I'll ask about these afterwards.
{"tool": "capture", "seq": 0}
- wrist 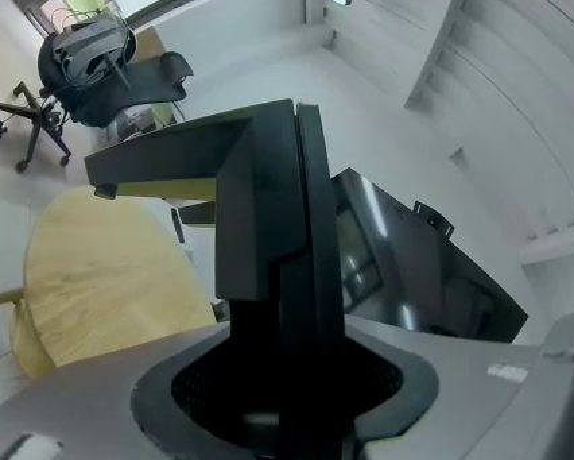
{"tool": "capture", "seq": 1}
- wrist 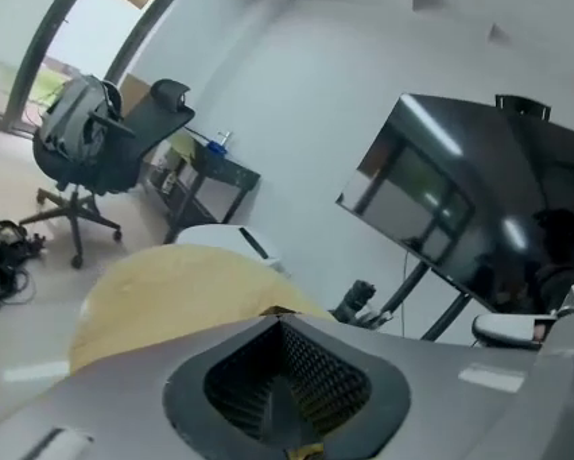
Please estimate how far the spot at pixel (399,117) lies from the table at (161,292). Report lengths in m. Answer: 1.06 m
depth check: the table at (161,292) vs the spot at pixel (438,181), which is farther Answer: the spot at pixel (438,181)
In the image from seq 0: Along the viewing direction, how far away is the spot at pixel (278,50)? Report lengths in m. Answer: 1.58 m
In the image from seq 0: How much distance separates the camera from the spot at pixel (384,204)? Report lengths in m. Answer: 0.95 m
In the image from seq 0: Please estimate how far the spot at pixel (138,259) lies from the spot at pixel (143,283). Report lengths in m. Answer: 0.06 m
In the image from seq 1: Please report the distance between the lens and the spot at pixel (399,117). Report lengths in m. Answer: 0.79 m
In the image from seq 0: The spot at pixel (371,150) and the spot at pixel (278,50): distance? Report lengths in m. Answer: 1.41 m
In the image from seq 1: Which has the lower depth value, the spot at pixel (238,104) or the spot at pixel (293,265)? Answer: the spot at pixel (293,265)
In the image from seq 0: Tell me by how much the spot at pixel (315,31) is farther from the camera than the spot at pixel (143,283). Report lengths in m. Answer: 1.17 m
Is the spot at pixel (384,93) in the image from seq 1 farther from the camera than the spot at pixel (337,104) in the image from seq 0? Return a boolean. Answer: false
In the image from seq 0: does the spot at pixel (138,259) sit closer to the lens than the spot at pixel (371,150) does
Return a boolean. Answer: true
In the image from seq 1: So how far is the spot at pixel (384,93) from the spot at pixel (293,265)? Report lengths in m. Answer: 1.18 m
